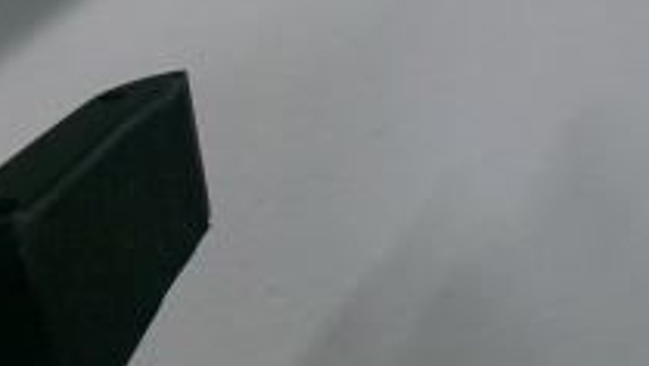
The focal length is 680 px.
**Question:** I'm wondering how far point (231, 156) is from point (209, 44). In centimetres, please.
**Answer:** 3.5 cm.

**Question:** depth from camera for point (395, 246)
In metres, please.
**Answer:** 0.148 m.

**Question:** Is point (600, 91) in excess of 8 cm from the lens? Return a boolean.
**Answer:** True

